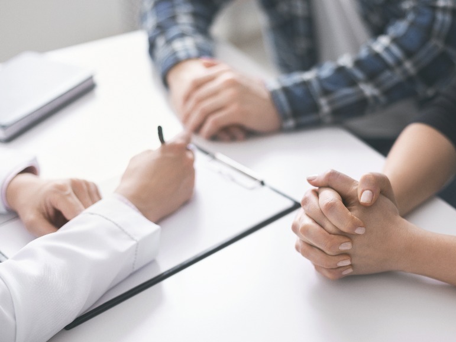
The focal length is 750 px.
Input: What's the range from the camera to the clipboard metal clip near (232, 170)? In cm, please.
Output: 92.6 centimeters
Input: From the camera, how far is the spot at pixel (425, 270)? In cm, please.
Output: 76.3 centimeters
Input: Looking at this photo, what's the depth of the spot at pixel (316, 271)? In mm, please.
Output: 777 millimeters
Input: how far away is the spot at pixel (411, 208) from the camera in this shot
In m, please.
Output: 0.851 meters
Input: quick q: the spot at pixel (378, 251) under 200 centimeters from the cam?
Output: yes
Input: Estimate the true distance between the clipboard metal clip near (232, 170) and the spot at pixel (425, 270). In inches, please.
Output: 11.0 inches
